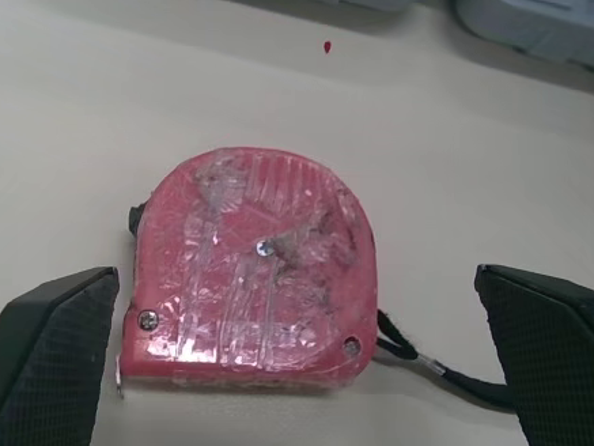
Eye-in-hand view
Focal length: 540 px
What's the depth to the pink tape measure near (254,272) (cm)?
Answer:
about 11.5 cm
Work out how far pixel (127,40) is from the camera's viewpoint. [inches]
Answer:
about 5.9 in
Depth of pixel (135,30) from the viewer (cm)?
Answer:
about 15.1 cm
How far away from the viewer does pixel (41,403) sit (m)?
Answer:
about 0.063 m
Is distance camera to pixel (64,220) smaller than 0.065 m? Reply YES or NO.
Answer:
NO
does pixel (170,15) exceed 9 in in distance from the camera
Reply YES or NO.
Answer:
NO
